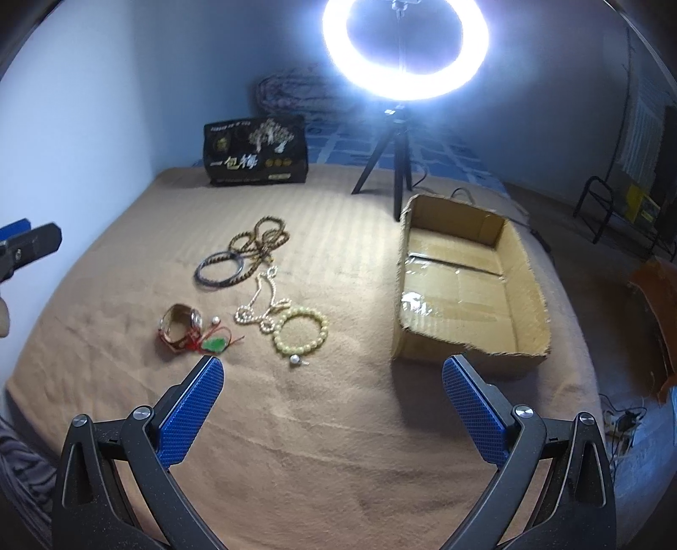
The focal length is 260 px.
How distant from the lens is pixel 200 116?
2.279 ft

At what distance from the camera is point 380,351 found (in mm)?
262

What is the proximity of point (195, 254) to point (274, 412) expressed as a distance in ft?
0.919

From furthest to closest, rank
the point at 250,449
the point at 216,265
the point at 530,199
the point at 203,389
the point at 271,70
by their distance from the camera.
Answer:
the point at 530,199 → the point at 271,70 → the point at 216,265 → the point at 250,449 → the point at 203,389

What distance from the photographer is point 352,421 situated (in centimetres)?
21.1

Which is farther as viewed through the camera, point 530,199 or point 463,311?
point 530,199

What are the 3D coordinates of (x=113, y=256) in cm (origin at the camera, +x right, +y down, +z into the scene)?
(-43.2, -4.9, 37.4)

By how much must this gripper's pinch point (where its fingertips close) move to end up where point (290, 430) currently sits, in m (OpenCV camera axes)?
(-0.040, 0.098, 0.076)

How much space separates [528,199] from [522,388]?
65.84 inches

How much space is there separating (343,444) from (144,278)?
0.369m

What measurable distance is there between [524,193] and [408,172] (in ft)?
4.947

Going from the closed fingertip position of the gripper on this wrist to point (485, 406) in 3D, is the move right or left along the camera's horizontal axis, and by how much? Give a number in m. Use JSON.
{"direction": "right", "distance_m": 0.048}

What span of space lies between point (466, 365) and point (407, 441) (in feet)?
0.503

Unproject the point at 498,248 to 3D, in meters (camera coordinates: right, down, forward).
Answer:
(0.269, -0.053, 0.360)

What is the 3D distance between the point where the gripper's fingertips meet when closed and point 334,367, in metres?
0.131

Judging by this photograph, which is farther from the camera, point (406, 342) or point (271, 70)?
point (271, 70)

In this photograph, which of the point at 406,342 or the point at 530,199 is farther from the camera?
the point at 530,199

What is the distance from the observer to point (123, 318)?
281 millimetres

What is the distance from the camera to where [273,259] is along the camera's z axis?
36.2cm

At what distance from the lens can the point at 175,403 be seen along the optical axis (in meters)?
0.068

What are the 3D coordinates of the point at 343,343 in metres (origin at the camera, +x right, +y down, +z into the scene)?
(0.010, 0.066, 0.269)

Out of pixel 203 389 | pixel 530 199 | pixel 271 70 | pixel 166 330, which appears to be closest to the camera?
pixel 203 389

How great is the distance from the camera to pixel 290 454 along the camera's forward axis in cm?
18.9

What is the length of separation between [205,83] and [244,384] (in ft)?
3.215

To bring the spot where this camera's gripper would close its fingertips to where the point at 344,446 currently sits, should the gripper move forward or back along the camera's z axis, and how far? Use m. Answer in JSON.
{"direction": "forward", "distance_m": 0.065}

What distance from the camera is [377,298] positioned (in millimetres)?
311

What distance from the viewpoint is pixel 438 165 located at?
2.238ft
